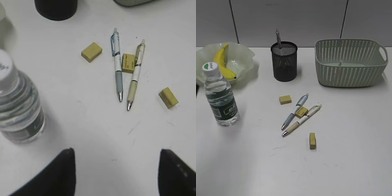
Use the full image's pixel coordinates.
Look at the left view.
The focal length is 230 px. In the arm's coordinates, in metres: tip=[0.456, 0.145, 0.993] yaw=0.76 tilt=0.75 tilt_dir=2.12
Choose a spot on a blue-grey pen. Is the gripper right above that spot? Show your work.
Blue-grey pen: at (116, 65)
Where the gripper would land: (84, 182)
Error right in the image ≈ 0.047 m
Error up in the image ≈ 0.193 m
Image right, in the arm's axes = (cos(yaw), sin(yaw)) = (cos(0.76), sin(0.76)) = (0.725, 0.689)
Image up, in the arm's axes = (-sin(yaw), cos(yaw)) = (-0.689, 0.725)
Move = error right * image right + error up * image up = 0.047 * (0.725, 0.689) + 0.193 * (-0.689, 0.725) = (-0.099, 0.172) m
Target = tip + move = (0.456, 0.145) + (-0.099, 0.172) = (0.357, 0.317) m
Length of the move = sqrt((-0.099)^2 + 0.172^2) = 0.198 m
Lined up (within 0.02 m)? 0.198 >= 0.02, so no
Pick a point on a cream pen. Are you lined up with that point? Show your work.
Cream pen: at (134, 76)
Where the gripper would land: (84, 182)
Error right in the image ≈ 0.079 m
Error up in the image ≈ 0.175 m
Image right, in the arm's axes = (cos(yaw), sin(yaw)) = (cos(0.76), sin(0.76)) = (0.725, 0.689)
Image up, in the arm's axes = (-sin(yaw), cos(yaw)) = (-0.689, 0.725)
Move = error right * image right + error up * image up = 0.079 * (0.725, 0.689) + 0.175 * (-0.689, 0.725) = (-0.063, 0.181) m
Target = tip + move = (0.456, 0.145) + (-0.063, 0.181) = (0.393, 0.326) m
Length of the move = sqrt((-0.063)^2 + 0.181^2) = 0.192 m
Lined up (within 0.02 m)? 0.192 >= 0.02, so no
